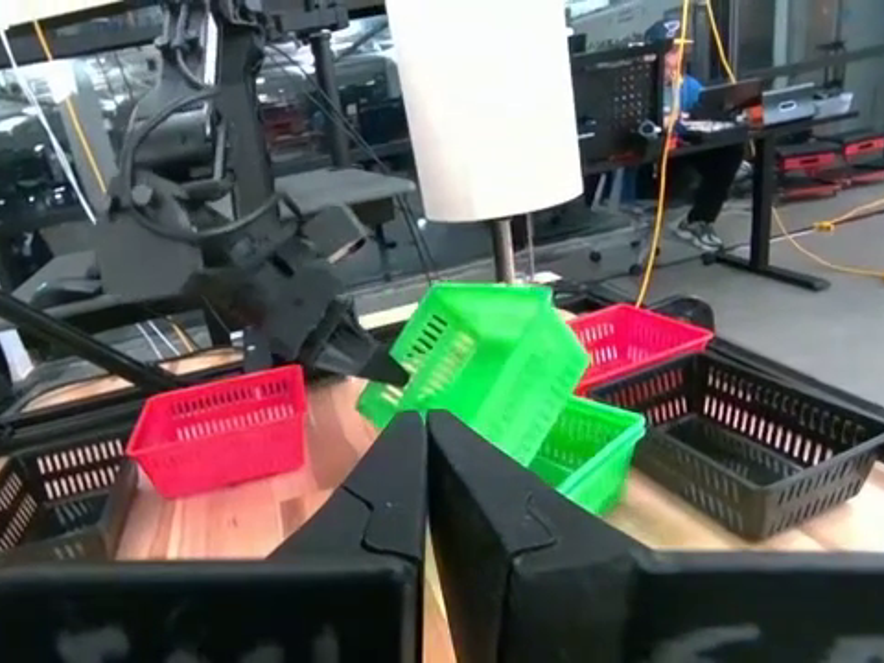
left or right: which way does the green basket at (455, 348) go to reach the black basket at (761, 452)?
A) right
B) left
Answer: A)
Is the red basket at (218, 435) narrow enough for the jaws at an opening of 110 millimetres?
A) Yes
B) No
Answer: B)
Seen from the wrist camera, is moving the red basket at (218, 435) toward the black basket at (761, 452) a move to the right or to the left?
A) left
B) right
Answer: B)
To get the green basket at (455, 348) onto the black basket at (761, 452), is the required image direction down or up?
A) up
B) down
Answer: B)
